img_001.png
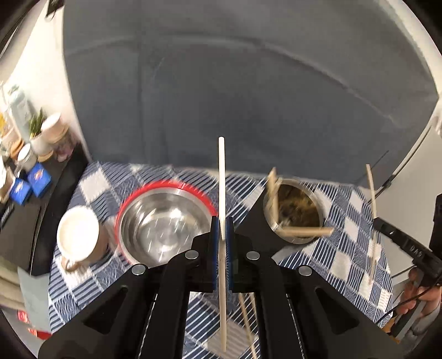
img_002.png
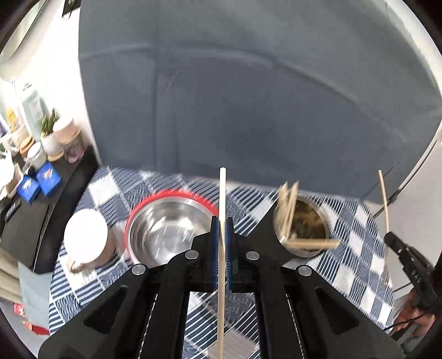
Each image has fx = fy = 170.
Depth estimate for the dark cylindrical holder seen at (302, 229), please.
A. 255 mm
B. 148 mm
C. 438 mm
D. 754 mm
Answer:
A
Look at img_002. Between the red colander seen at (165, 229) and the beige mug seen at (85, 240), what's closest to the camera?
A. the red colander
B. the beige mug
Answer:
B
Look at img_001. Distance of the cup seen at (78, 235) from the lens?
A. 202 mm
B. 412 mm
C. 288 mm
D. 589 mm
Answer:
A
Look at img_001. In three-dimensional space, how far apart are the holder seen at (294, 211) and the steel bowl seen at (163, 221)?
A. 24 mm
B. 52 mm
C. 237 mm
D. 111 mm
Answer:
C
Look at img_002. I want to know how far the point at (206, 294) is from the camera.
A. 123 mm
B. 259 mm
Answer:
B
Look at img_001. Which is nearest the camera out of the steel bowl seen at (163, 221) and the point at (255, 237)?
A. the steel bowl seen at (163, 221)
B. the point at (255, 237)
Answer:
B
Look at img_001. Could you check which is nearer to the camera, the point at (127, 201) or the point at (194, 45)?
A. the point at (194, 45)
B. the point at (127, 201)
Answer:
A
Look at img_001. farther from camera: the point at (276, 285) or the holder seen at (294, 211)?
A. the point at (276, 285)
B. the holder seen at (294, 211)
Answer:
B
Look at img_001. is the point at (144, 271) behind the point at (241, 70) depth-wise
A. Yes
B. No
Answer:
B
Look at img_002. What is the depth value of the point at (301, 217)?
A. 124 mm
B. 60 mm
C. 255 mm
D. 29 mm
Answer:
C
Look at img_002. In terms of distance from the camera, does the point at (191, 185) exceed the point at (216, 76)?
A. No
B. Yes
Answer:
B
